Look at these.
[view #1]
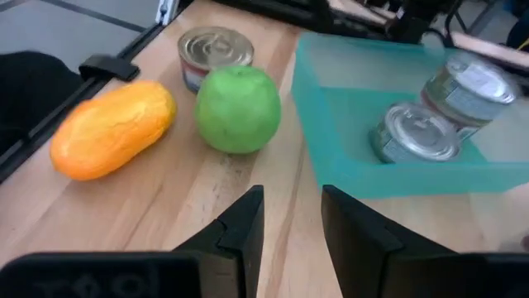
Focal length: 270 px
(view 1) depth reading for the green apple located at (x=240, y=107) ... 22.2 centimeters.
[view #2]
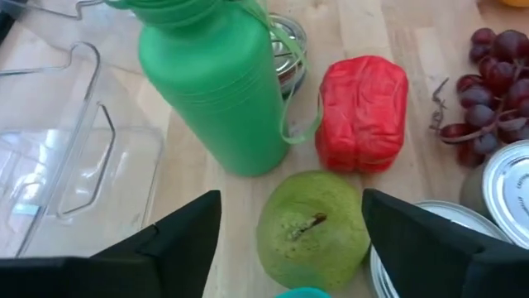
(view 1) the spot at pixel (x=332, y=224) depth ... 8.9 centimeters.
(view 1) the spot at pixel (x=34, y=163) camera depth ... 22.2 centimeters.
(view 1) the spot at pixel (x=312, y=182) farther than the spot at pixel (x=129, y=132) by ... 5.2 centimeters.
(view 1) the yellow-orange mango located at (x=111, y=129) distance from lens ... 20.3 centimeters.
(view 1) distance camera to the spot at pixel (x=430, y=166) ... 22.3 centimeters.
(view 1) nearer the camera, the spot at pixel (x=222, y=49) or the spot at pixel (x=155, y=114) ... The spot at pixel (x=155, y=114).
